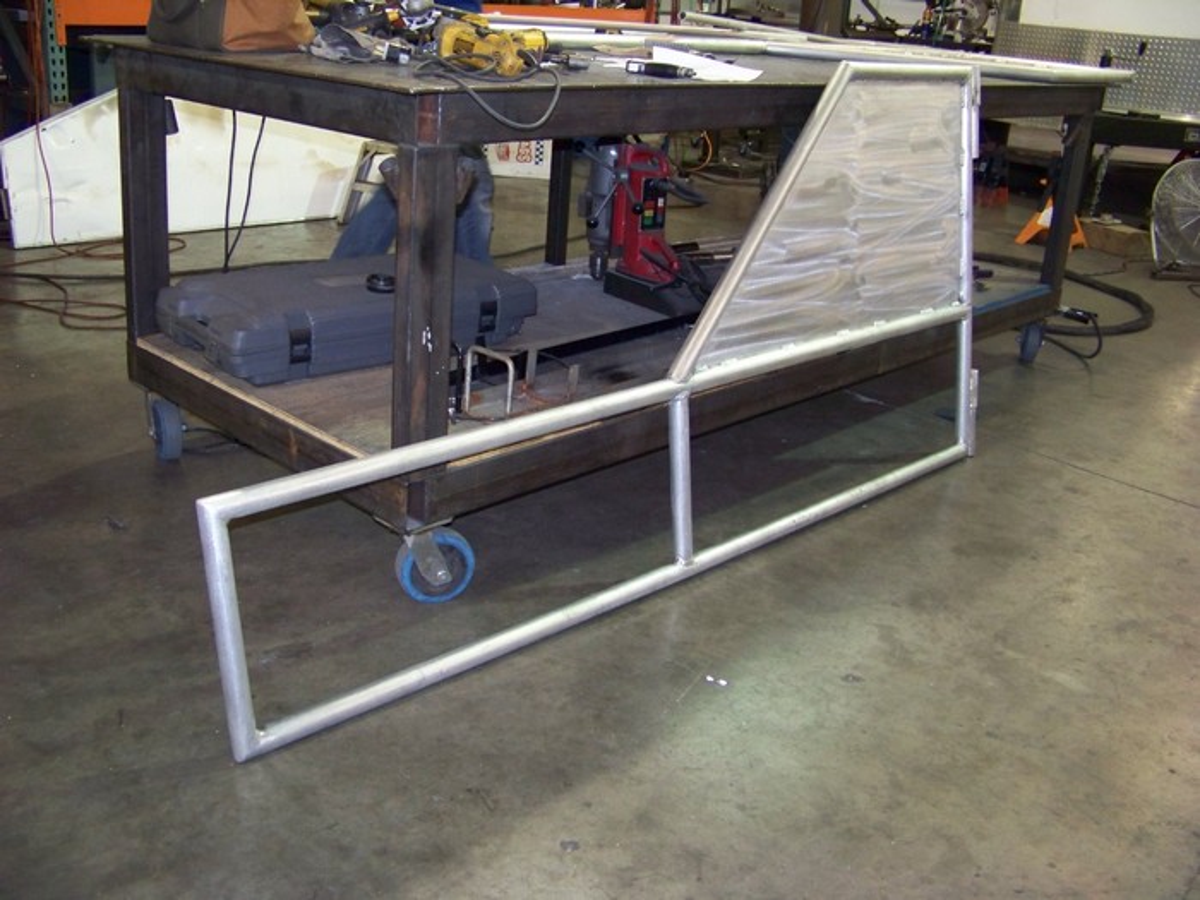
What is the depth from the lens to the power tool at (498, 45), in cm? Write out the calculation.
Edge pixels: (437, 34), (543, 60)
Real span parallel to the image plane ≈ 21.7 cm
Span in pixels = √((543 - 437)² + (60 - 34)²) = 109 px
Focal length ≈ 1250 px
Depth = focal length · real span / span in pixels = 1250 · 21.7 / 109 = 248.9 cm
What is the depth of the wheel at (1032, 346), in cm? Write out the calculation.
Edge pixels: (1031, 323), (1030, 364)
Real span parallel to the image plane ≈ 14.9 cm
Span in pixels = √((1031 - 1030)² + (364 - 323)²) = 41 px
Depth = focal length · real span / span in pixels = 1250 · 14.9 / 41 = 454.3 cm
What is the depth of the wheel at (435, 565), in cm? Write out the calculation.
Edge pixels: (394, 565), (476, 565)
Real span parallel to the image plane ≈ 16.1 cm
Span in pixels = 476 - 394 = 82 px
Depth = focal length · real span / span in pixels = 1250 · 16.1 / 82 = 245.4 cm
